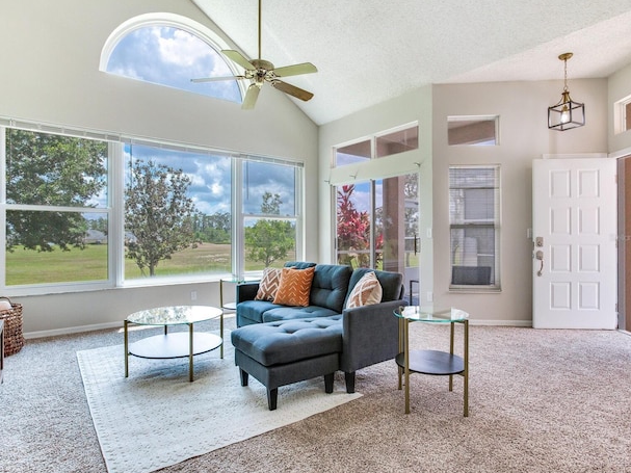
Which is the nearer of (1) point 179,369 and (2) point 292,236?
(1) point 179,369

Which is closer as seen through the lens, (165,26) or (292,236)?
(165,26)

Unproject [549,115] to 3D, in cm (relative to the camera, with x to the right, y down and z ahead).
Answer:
(298, -154, 460)

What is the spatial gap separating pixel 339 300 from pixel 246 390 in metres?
1.22

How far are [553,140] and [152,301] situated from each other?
569 centimetres

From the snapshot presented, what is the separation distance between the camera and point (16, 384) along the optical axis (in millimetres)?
2822

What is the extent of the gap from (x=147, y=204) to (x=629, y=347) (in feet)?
19.4

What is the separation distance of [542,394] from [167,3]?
242 inches

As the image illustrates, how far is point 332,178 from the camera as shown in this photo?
6.28 m

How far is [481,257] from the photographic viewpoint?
15.8 feet

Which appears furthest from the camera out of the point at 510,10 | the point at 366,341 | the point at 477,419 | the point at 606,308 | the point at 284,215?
the point at 284,215

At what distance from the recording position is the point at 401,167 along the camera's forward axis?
520 cm

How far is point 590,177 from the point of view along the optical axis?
4496 mm

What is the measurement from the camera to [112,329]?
176 inches

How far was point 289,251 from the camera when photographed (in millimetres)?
6332

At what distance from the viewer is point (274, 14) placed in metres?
4.61

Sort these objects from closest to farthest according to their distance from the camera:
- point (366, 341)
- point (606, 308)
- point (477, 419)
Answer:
1. point (477, 419)
2. point (366, 341)
3. point (606, 308)

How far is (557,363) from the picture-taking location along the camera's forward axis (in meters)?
3.27

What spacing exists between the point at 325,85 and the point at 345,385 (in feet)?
14.6

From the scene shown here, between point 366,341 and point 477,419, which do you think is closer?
point 477,419

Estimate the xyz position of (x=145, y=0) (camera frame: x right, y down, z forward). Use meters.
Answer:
(-2.26, -3.12, 4.78)

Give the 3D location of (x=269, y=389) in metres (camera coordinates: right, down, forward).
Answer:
(-0.30, 1.00, 2.36)

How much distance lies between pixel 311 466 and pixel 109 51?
5.22 m
